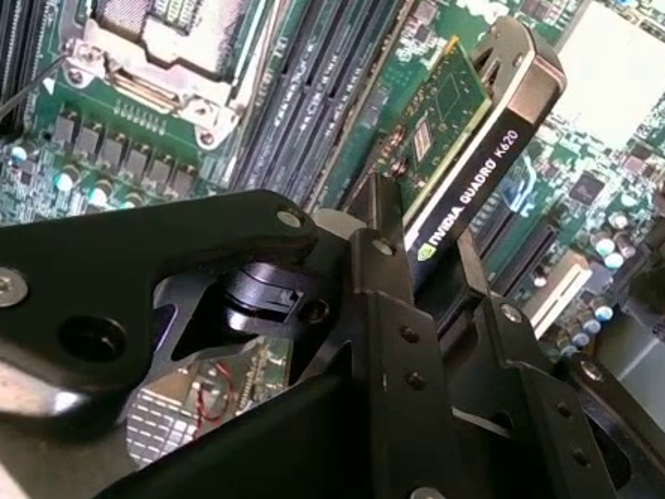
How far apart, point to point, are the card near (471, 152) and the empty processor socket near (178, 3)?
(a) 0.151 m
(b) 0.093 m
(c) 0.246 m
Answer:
a
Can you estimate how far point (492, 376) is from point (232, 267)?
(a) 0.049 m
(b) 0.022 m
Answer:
a
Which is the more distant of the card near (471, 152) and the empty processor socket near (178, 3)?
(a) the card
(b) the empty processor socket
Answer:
b
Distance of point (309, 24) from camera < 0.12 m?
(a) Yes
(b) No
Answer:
b
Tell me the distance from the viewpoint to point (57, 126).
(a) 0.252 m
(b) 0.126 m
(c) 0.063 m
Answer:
a
